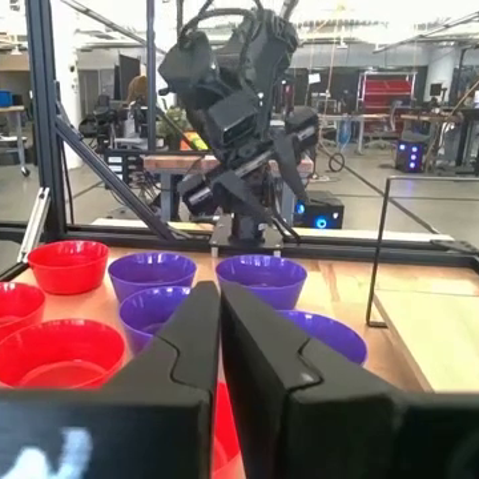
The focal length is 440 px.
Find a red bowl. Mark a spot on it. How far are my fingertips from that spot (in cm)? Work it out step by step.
Where the fingertips would meet: at (222, 316), depth ~ 10.9 cm
Red bowl: at (53, 270), depth ~ 70.0 cm
Ahead = object depth - fingertip depth = 70.0 - 10.9 = 59.1 cm
Right of the fingertips ~ -21.3 cm
Down from the fingertips ~ 2.7 cm
Straight-line distance = sqrt(ahead**2 + right**2 + down**2) = sqrt(59.1**2 + (-21.3)**2 + 2.7**2) = 62.9 cm
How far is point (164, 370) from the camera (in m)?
0.064
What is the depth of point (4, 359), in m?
0.468
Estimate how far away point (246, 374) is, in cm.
8.2
